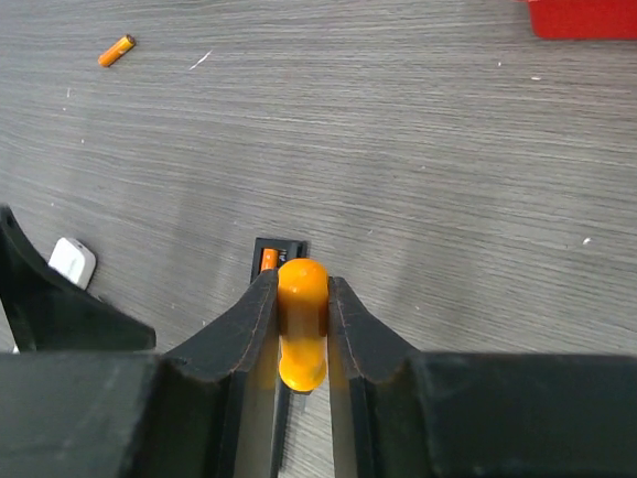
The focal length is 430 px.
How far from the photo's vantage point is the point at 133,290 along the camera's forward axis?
1.178 ft

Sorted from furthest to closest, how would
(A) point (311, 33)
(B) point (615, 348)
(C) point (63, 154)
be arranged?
1. (C) point (63, 154)
2. (A) point (311, 33)
3. (B) point (615, 348)

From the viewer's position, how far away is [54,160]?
439 millimetres

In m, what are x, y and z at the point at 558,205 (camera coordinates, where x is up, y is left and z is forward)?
(0.017, -0.122, 0.220)

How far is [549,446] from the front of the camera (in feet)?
0.10

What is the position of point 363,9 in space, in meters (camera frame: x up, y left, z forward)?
(0.155, -0.030, 0.287)

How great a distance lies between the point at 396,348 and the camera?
83 millimetres

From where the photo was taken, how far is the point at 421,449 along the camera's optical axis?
0.03 meters

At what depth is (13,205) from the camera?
0.47 meters

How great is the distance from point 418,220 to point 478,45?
10.7 centimetres

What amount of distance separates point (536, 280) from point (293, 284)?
0.15 m

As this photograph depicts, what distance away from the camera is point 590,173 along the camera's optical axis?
0.21 m

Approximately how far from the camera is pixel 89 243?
1.295ft

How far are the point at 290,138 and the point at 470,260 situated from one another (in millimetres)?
147

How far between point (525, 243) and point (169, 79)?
1.023 feet

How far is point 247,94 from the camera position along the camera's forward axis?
0.33 m

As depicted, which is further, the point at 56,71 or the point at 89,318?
the point at 56,71

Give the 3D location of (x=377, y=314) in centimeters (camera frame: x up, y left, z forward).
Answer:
(-4.5, -3.5, 25.7)

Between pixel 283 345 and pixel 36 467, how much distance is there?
11.9 centimetres

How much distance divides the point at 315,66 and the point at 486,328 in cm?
20.3

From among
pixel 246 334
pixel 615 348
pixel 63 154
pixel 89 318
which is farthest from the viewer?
pixel 63 154

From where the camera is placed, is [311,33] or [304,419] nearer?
[304,419]
